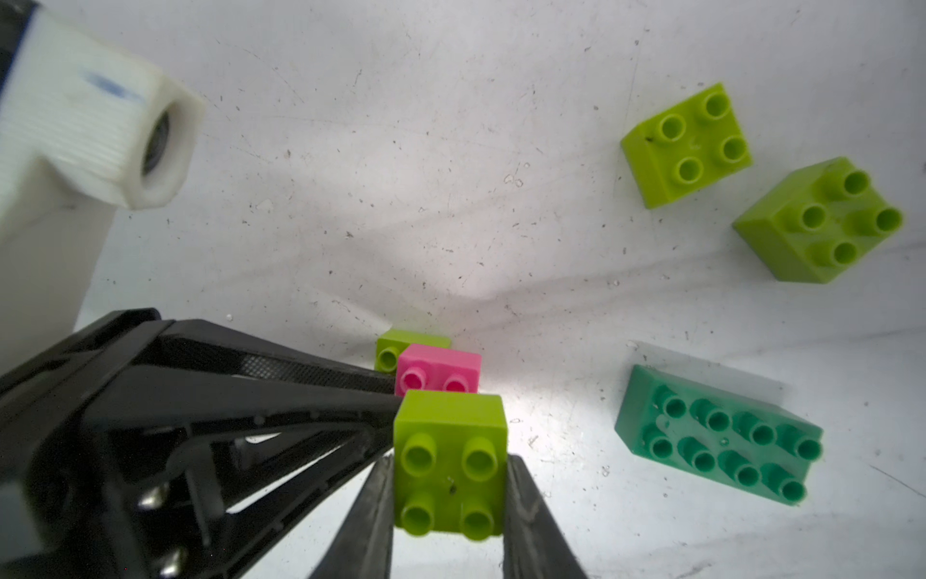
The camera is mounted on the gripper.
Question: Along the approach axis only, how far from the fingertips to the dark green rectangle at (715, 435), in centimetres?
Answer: 2.8

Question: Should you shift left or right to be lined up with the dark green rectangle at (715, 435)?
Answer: right

